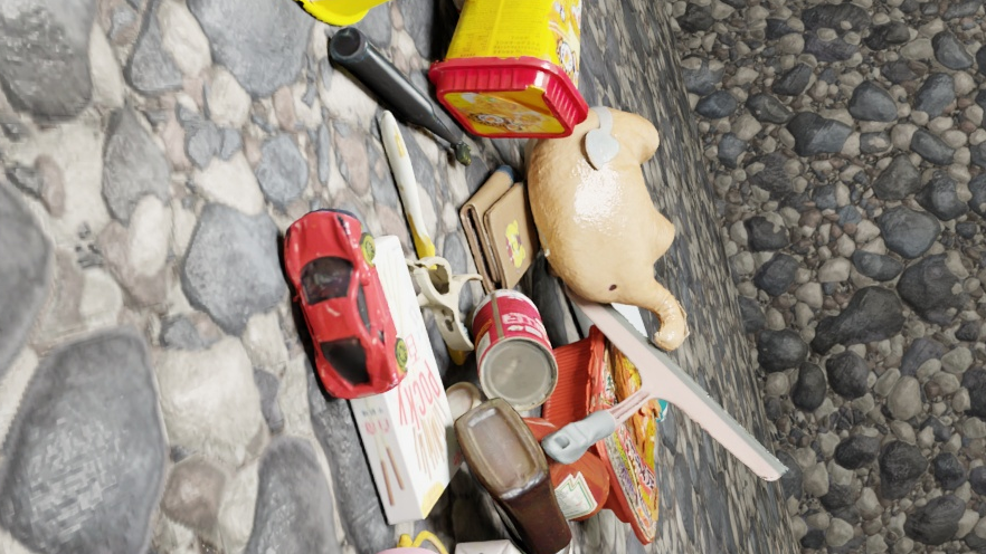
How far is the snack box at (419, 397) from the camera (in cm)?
62.2
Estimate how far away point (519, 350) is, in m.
0.72
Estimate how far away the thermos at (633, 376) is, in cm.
111.5
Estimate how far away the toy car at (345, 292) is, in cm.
55.5
